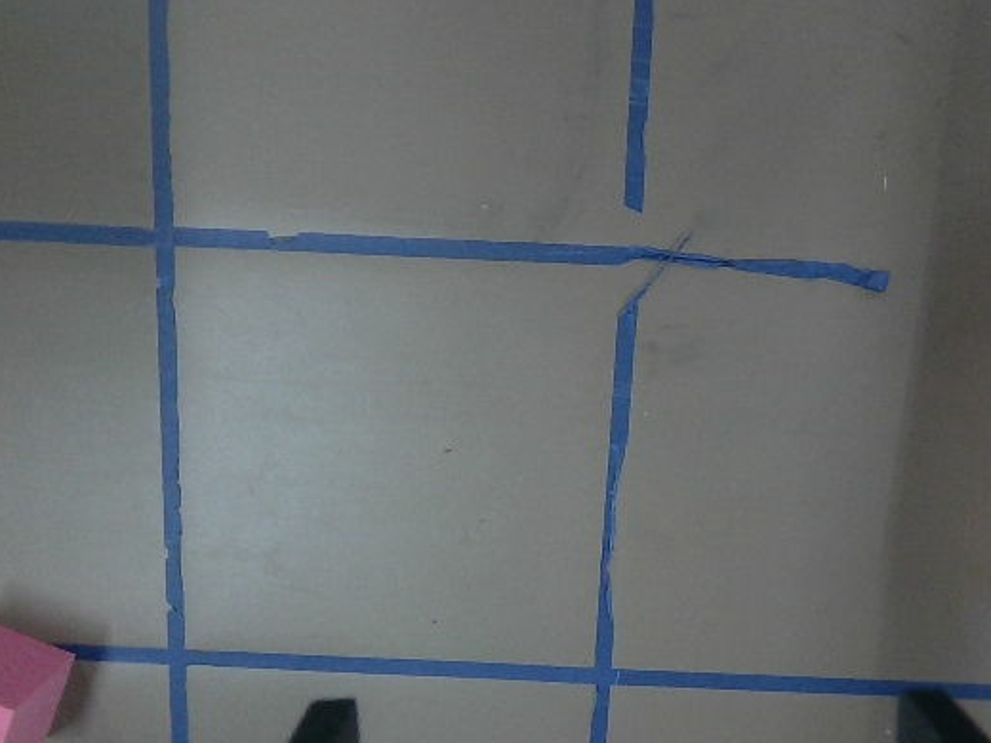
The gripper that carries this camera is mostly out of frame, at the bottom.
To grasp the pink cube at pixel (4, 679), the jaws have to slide left.
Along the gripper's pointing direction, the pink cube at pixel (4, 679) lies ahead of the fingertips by 11.5 inches.
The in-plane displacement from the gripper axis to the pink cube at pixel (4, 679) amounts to 12.1 inches left and 4.9 inches down.
